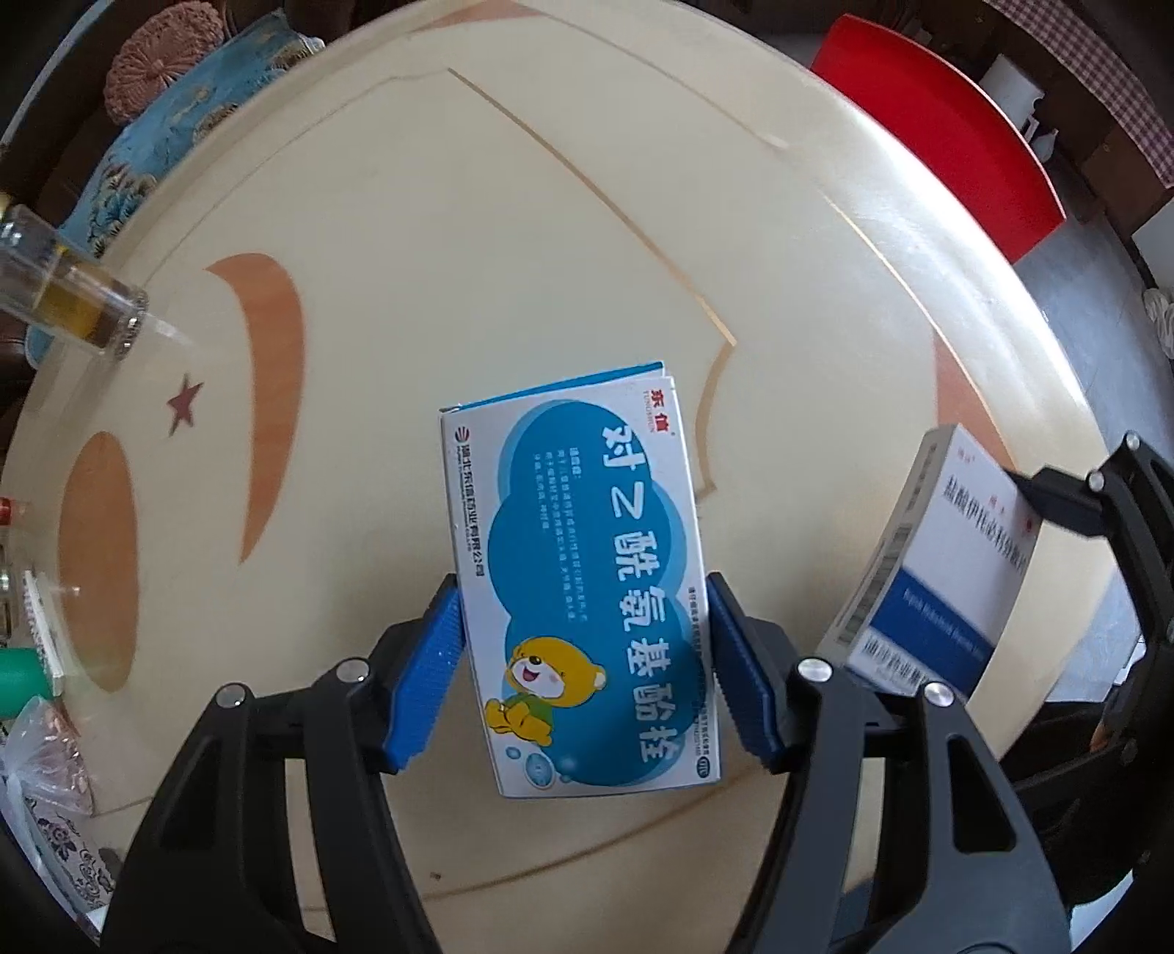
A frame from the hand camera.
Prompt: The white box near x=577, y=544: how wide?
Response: That'd be about 60 millimetres.

